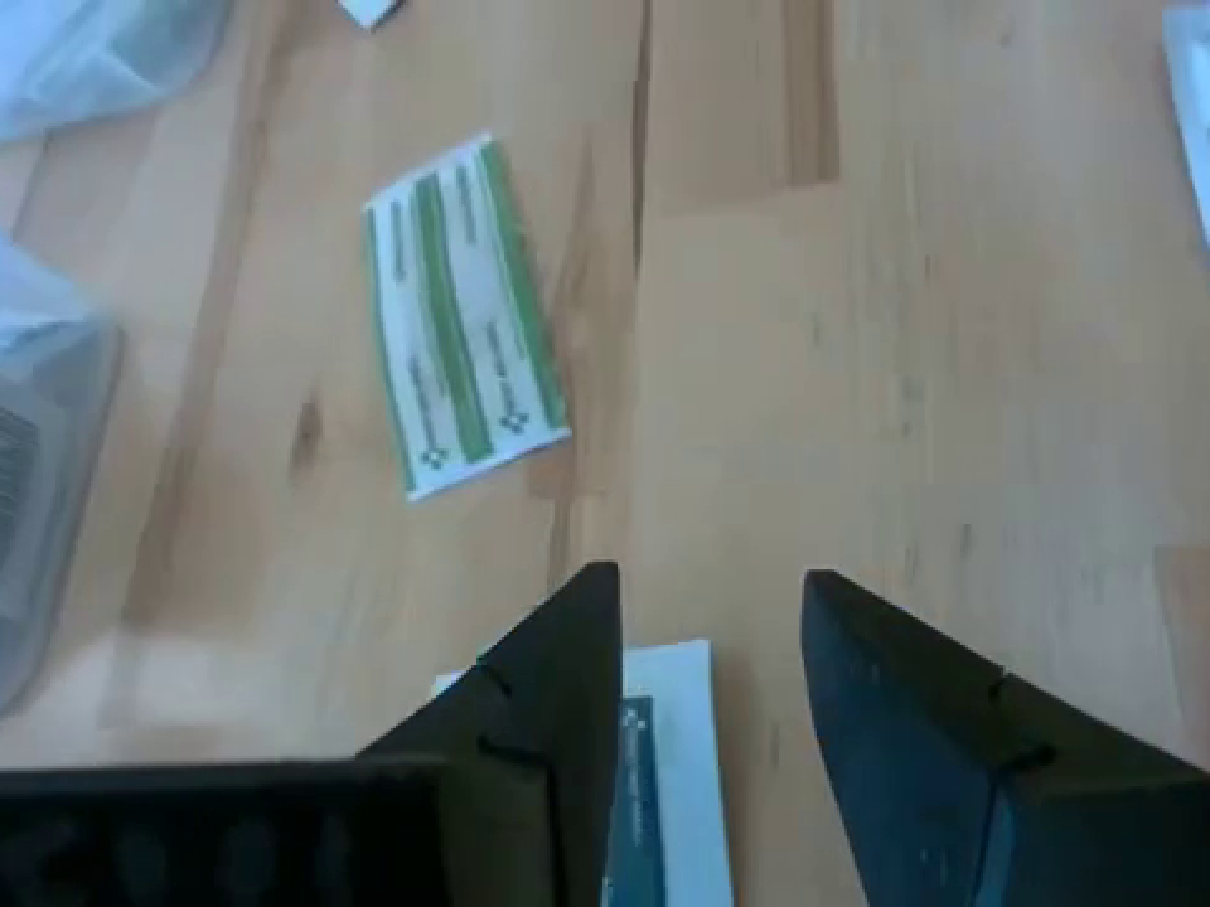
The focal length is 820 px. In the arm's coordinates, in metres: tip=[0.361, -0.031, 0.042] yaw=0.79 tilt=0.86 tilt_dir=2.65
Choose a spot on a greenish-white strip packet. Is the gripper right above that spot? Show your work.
Greenish-white strip packet: pixel (462, 336)
Going straight down, the gripper lands at: (770, 657)
Error right in the picture ≈ -0.064 m
Error up in the picture ≈ 0.076 m
Picture right, in the arm's axes = (cos(yaw), sin(yaw)) = (cos(0.79), sin(0.79)) = (0.704, 0.710)
Picture up, in the arm's axes = (-sin(yaw), cos(yaw)) = (-0.710, 0.704)
Move = error right · picture right + error up · picture up = -0.064 · (0.704, 0.710) + 0.076 · (-0.710, 0.704) = (-0.099, 0.008) m
Target = tip + move = (0.361, -0.031) + (-0.099, 0.008) = (0.262, -0.023) m
Distance to move = √((-0.099)² + 0.008²) = 0.099 m
Lined up (within 0.02 m)? 0.099 ≥ 0.02, so no
